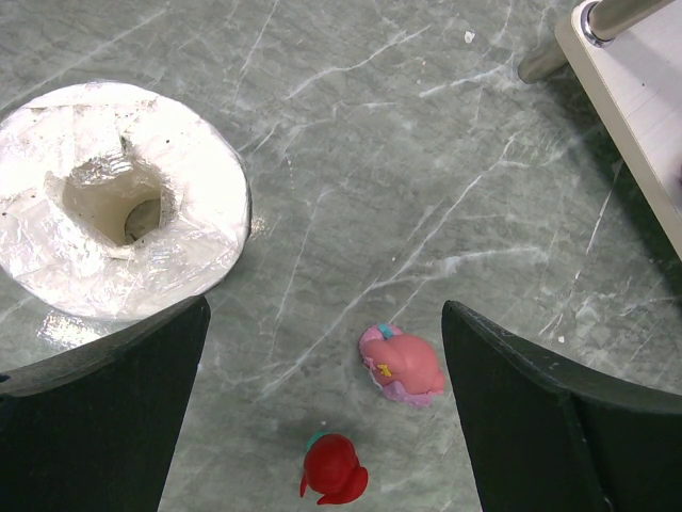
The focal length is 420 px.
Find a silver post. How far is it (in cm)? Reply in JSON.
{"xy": [612, 16], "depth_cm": 26.5}
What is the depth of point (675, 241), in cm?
31.2
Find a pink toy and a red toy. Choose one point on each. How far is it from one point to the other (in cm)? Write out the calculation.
Pink toy: pixel (401, 362), depth ≈ 24.9 cm
Red toy: pixel (335, 474), depth ≈ 24.2 cm
Offset across the image ≈ 7.5 cm
Depth offset = 24.9 - 24.2 = 0.7 cm
Distance = sqrt(offset across the image^2 + depth offset^2) = sqrt(7.5^2 + 0.7^2) = 7.5 cm
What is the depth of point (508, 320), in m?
0.333
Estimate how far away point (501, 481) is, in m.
0.093
